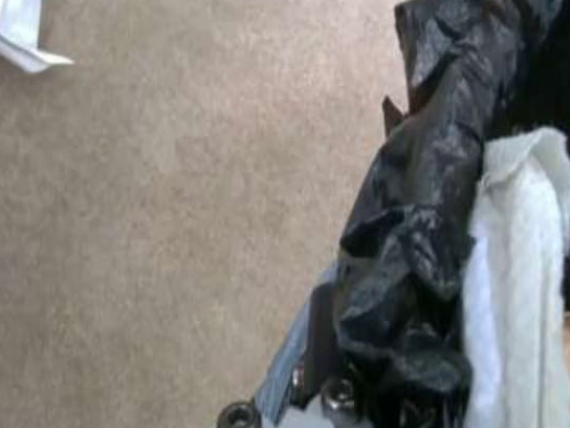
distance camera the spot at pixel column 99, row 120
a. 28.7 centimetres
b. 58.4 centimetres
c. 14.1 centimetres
b
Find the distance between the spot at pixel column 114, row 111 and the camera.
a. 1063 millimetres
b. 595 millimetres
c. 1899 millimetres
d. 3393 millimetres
b
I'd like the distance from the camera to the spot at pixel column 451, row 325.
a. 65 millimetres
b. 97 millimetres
b
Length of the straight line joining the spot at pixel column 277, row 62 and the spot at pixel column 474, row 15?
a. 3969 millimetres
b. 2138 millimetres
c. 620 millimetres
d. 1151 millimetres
c
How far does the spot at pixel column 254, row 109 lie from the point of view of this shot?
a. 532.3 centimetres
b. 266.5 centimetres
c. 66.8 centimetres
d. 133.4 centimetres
c
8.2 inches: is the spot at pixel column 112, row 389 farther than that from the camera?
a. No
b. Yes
b
